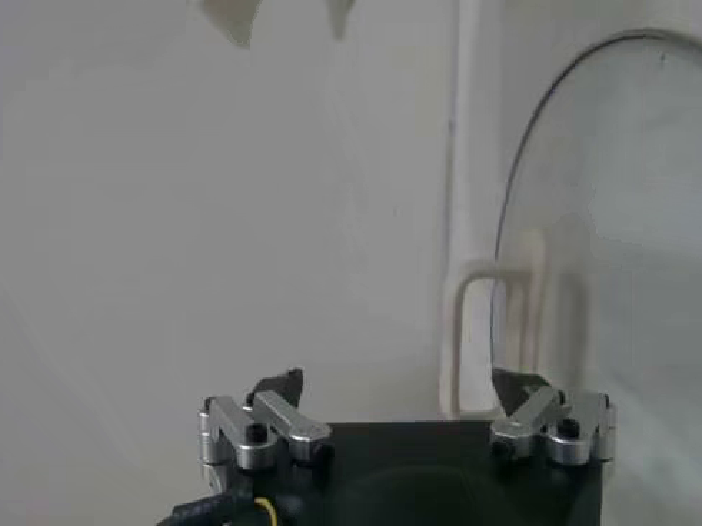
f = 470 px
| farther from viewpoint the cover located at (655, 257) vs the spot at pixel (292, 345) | the spot at pixel (292, 345) |
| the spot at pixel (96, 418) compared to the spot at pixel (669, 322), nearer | the spot at pixel (669, 322) |
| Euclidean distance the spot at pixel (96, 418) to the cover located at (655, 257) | 0.714 metres |
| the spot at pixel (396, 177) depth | 0.597 metres |
